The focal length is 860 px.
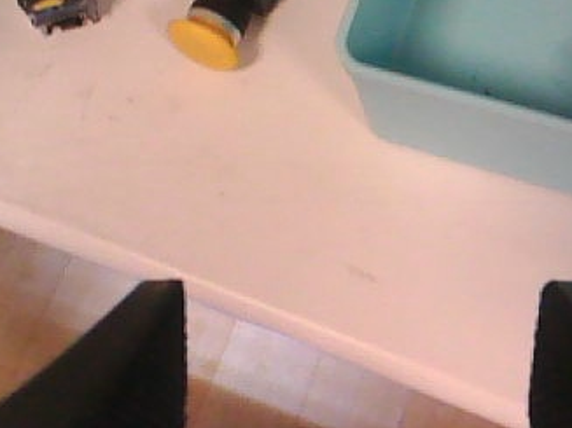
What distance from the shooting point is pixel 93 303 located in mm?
1163

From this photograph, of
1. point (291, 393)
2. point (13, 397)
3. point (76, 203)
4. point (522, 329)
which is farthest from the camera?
point (291, 393)

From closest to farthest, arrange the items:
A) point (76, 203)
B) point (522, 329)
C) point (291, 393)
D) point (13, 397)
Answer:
point (13, 397), point (522, 329), point (76, 203), point (291, 393)

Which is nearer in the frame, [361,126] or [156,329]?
[156,329]

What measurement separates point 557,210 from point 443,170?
0.057m

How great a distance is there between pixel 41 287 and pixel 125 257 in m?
0.798

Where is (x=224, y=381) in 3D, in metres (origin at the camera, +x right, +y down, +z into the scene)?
(-0.077, 0.214, 1.146)

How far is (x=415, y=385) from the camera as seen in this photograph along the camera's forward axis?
0.401m

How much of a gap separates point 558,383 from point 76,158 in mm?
355

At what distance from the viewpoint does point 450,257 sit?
40.2 cm

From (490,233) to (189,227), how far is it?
142mm

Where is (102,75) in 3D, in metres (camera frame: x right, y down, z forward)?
(-0.092, -0.070, 0.439)

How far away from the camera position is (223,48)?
1.349ft

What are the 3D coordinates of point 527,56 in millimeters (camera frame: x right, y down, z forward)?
(120, -78, 416)

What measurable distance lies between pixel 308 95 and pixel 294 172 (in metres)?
0.040

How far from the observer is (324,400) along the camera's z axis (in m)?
1.132

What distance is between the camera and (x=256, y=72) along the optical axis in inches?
17.01

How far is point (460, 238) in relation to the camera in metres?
0.403

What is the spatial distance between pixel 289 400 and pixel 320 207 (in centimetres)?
76.1

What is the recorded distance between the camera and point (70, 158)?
0.429m

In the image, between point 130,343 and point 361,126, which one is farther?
point 361,126

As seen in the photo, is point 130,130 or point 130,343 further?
point 130,130

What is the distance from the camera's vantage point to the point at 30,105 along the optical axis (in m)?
0.437
